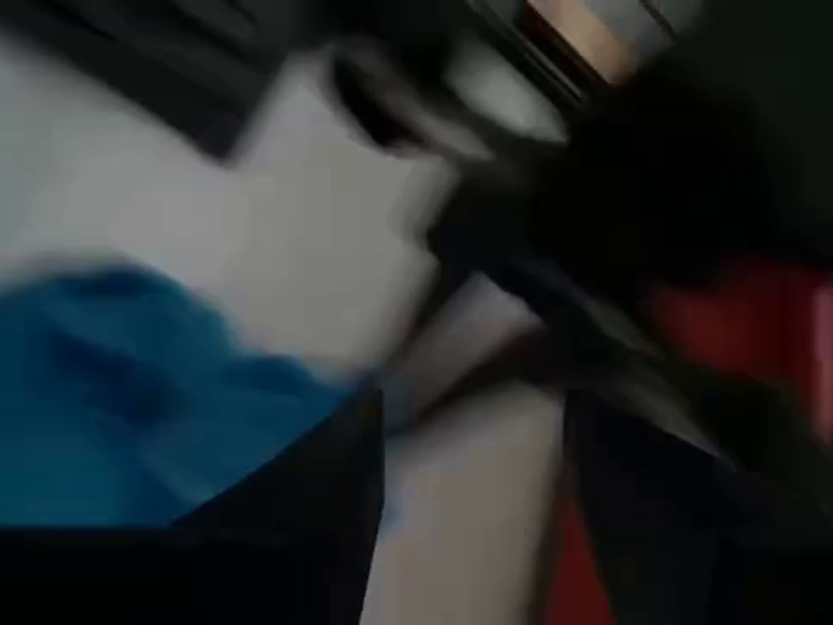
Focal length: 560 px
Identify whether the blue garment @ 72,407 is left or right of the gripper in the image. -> left
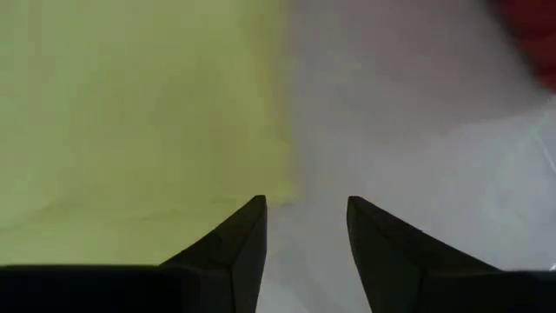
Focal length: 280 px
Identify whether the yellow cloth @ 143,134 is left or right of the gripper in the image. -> left
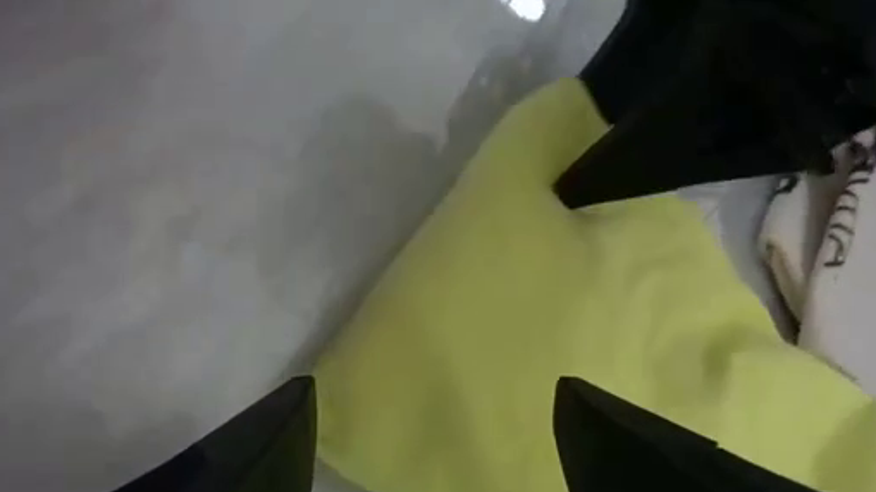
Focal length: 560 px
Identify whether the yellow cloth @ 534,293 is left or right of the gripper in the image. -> right
